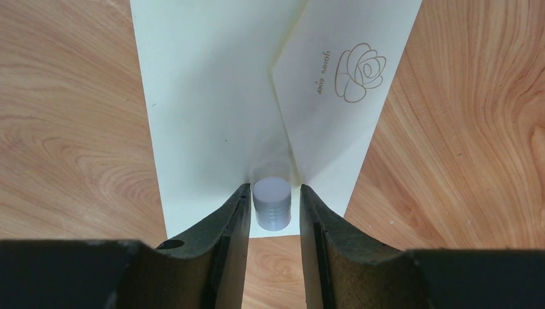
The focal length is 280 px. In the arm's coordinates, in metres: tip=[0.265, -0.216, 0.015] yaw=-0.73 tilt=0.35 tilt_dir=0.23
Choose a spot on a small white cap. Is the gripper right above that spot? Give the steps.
Small white cap: at (271, 192)
Spot straight below the gripper: (275, 189)
Offset right in the picture ≈ -0.003 m
Offset up in the picture ≈ 0.004 m
Picture right, in the arm's axes = (cos(yaw), sin(yaw)) = (cos(-0.73), sin(-0.73)) = (0.745, -0.667)
Picture up, in the arm's axes = (-sin(yaw), cos(yaw)) = (0.667, 0.745)
Move = offset right · picture right + offset up · picture up = -0.003 · (0.745, -0.667) + 0.004 · (0.667, 0.745) = (0.000, 0.005) m
New position = tip + move = (0.265, -0.216) + (0.000, 0.005) = (0.265, -0.211) m
Length of the move = √(0.000² + 0.005²) = 0.005 m
Lined up (within 0.02 m)? 0.005 < 0.02, so yes
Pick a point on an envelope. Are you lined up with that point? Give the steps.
Envelope: at (267, 71)
Spot straight below the gripper: (275, 189)
Offset right in the picture ≈ -0.003 m
Offset up in the picture ≈ 0.062 m
Picture right, in the arm's axes = (cos(yaw), sin(yaw)) = (cos(-0.73), sin(-0.73)) = (0.745, -0.667)
Picture up, in the arm's axes = (-sin(yaw), cos(yaw)) = (0.667, 0.745)
Move = offset right · picture right + offset up · picture up = -0.003 · (0.745, -0.667) + 0.062 · (0.667, 0.745) = (0.039, 0.048) m
New position = tip + move = (0.265, -0.216) + (0.039, 0.048) = (0.304, -0.168) m
Length of the move = √(0.039² + 0.048²) = 0.062 m
Lined up (within 0.02 m)? 0.062 ≥ 0.02, so no
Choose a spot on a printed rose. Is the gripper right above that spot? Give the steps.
Printed rose: at (360, 67)
Spot straight below the gripper: (275, 189)
Offset right in the picture ≈ 0.040 m
Offset up in the picture ≈ 0.062 m
Picture right, in the arm's axes = (cos(yaw), sin(yaw)) = (cos(-0.73), sin(-0.73)) = (0.745, -0.667)
Picture up, in the arm's axes = (-sin(yaw), cos(yaw)) = (0.667, 0.745)
Move = offset right · picture right + offset up · picture up = 0.040 · (0.745, -0.667) + 0.062 · (0.667, 0.745) = (0.071, 0.020) m
New position = tip + move = (0.265, -0.216) + (0.071, 0.020) = (0.336, -0.196) m
Length of the move = √(0.071² + 0.020²) = 0.074 m
Lined up (within 0.02 m)? 0.074 ≥ 0.02, so no
